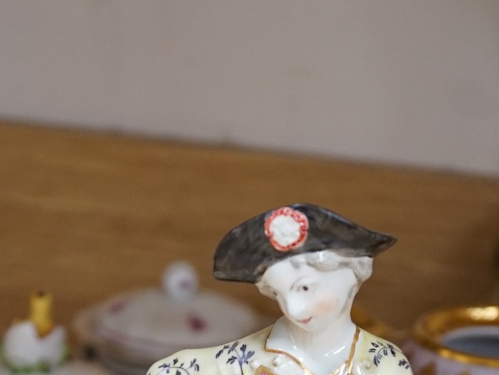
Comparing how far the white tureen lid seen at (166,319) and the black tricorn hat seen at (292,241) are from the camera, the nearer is the black tricorn hat.
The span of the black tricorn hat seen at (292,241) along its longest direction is 4 cm.
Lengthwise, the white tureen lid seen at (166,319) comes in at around 6 cm.
